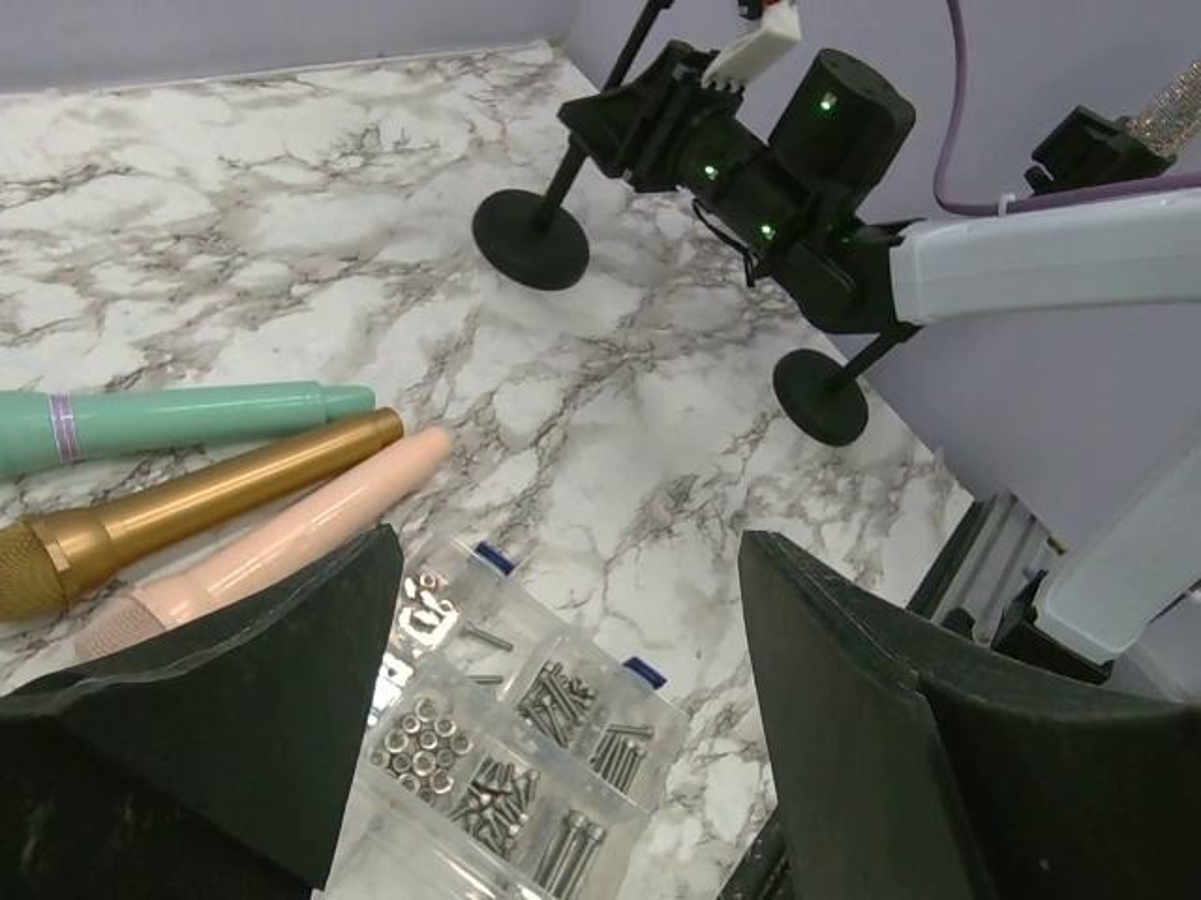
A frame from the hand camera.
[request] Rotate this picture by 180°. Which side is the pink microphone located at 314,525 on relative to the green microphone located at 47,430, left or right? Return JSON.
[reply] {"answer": "left"}
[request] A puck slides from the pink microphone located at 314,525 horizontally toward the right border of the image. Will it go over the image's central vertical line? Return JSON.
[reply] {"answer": "yes"}
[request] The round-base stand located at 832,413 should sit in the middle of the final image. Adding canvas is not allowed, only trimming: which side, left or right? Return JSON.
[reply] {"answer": "left"}
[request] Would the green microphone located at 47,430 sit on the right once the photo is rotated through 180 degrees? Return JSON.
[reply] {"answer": "yes"}
